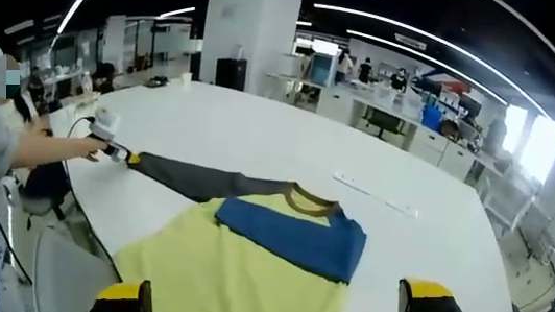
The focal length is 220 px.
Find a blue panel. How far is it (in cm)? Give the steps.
Location: (295, 233)
Edges: (222, 205), (361, 255)
Size in the image = sqrt((361 - 222)**2 + (255 - 205)**2) = 148 px
Actual size ~ 30.7 cm
Distance = focal length * actual size / size in the image = 220 * 30.7 / 148 = 45.6 cm
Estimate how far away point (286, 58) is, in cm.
245.7
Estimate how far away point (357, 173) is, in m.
0.707
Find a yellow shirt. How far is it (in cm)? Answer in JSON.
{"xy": [226, 301], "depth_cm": 29.9}
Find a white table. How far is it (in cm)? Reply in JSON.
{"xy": [259, 133], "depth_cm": 84.3}
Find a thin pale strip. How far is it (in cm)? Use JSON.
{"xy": [372, 196], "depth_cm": 60.9}
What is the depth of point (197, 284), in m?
0.312
